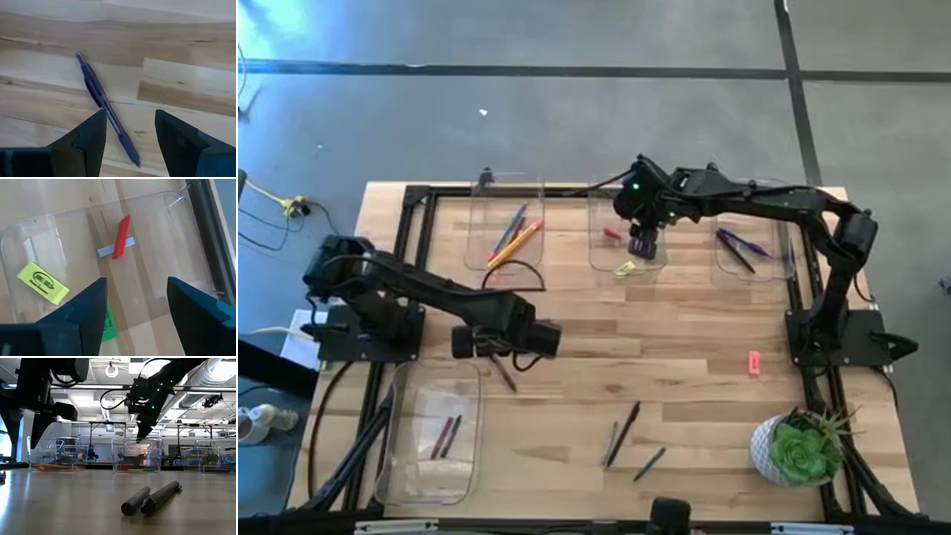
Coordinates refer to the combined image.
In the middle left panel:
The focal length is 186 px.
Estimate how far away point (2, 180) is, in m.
0.200
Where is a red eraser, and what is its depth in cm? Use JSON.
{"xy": [121, 236], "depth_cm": 21.9}
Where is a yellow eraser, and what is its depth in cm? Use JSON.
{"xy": [42, 283], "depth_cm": 19.0}
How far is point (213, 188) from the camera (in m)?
0.253
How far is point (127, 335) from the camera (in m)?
0.212
